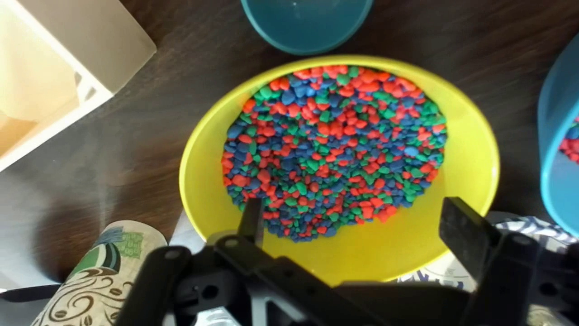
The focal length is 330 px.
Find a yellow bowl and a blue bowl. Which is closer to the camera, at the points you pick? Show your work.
Yellow bowl: pixel (377, 250), depth ~ 24.8 cm
Blue bowl: pixel (557, 112), depth ~ 16.2 cm
Compare the depths: 16.2 < 24.8
Closer: blue bowl
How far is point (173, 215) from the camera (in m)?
0.303
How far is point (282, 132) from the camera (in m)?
0.209
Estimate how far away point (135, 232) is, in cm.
29.9
